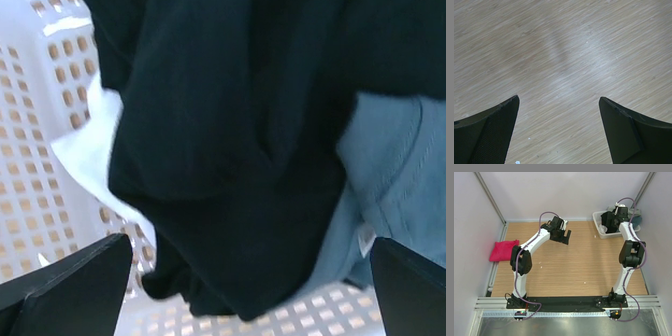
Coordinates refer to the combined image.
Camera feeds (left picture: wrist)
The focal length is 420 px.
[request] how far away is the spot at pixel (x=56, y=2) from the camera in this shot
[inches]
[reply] 10.7 inches.
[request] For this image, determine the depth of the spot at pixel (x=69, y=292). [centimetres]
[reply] 10.3 centimetres.
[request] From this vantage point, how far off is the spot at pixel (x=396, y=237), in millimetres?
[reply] 172 millimetres.
